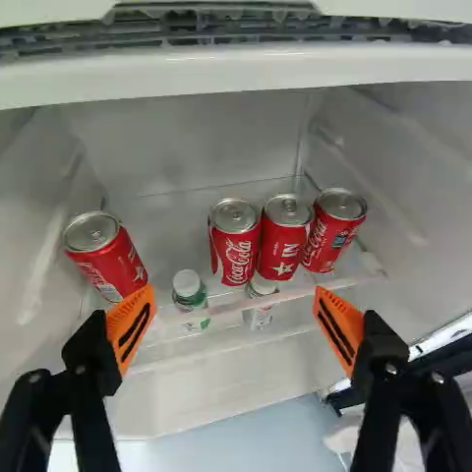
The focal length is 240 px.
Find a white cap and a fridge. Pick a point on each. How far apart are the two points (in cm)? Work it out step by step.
White cap: pixel (187, 282), depth ≈ 34.6 cm
Fridge: pixel (141, 112), depth ≈ 34.5 cm
Gap in the image plane ≈ 26.0 cm
Depth gap = 34.6 - 34.5 = 0.1 cm
Total distance = √(gap in the image plane² + depth gap²) = √(26.0² + 0.1²) = 26.0 cm
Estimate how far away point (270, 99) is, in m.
0.376
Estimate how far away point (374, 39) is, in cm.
11.3
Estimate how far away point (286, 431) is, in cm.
51.0
